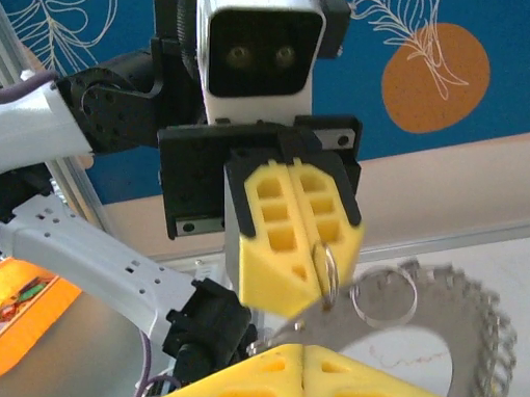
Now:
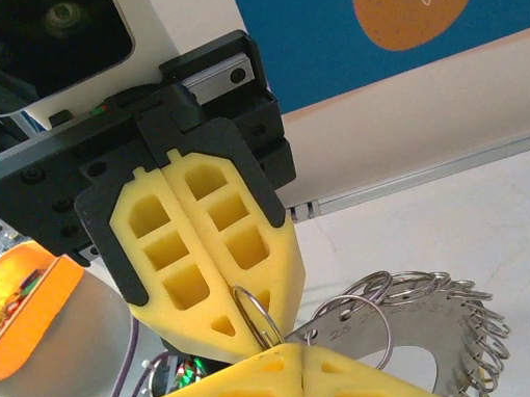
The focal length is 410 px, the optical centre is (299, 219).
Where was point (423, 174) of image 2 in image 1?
[422, 244]
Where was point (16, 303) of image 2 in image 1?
[11, 307]
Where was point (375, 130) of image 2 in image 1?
[383, 198]
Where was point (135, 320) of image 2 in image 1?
[132, 341]
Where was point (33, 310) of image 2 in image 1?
[34, 315]
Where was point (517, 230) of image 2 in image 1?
[503, 308]
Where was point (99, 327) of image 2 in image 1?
[94, 343]
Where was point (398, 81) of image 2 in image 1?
[410, 159]
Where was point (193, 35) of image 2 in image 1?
hidden
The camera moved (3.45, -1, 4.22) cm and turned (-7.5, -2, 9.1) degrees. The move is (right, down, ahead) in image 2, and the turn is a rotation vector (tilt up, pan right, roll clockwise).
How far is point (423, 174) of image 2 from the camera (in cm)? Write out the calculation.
In image 1: (422, 244)
Lens distortion: small
With the camera's turn undone = (422, 244) rotated by (7.5, 2, -9.1) degrees = (436, 169)
Parallax in x = 436 - 423 = 13 px
Pixels from centre = 436 - 299 = 137 px
Depth = (focal length · move right - pixels from centre · move ahead) / parallax = (410 · 3.45 - 137 · 4.22) / 13 = (1414.5 - 578.14) / 13 = 836.36 / 13 = 64.3 cm
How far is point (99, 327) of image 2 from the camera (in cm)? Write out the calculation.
In image 1: (94, 343)
Lens distortion: small
With the camera's turn undone = (94, 343) rotated by (7.5, 2, -9.1) degrees = (135, 313)
Parallax in x = 135 - 99 = 36 px
Pixels from centre = 135 - 299 = -164 px
Depth = (focal length · move right - pixels from centre · move ahead) / parallax = (410 · 3.45 - (-164) · 4.22) / 36 = (1414.5 - (-692.08)) / 36 = 2106.58 / 36 = 58.5 cm
